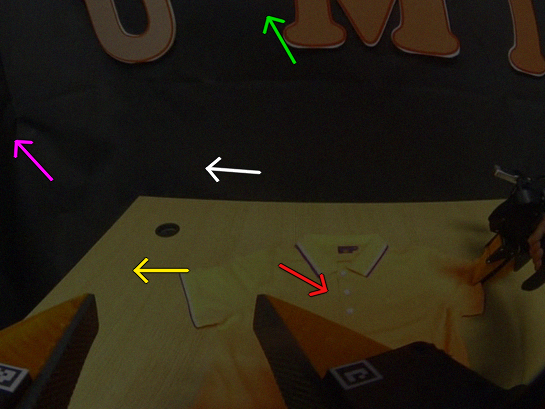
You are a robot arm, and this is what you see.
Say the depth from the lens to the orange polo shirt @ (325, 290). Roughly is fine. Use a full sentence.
The estimated depth of the orange polo shirt @ (325, 290) from the camera is 499mm.

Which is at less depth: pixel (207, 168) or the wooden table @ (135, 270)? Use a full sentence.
Between the wooden table @ (135, 270) and pixel (207, 168), the nearer to the camera turns out to be the wooden table @ (135, 270).

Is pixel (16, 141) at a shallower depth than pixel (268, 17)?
no

